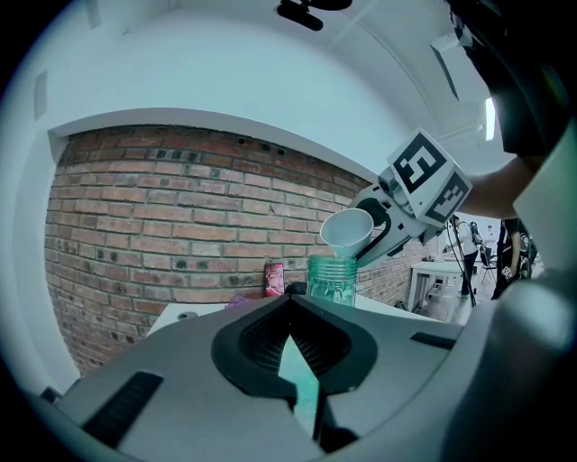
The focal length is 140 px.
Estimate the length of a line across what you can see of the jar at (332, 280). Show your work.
Actual span: about 5.8 cm
Endpoints: (307, 279), (355, 281)
Span in the image = sqrt((355 - 307)^2 + (281 - 279)^2) = 48 px
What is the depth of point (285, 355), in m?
0.246
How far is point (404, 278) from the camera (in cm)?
116.1
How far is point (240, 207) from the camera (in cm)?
51.9
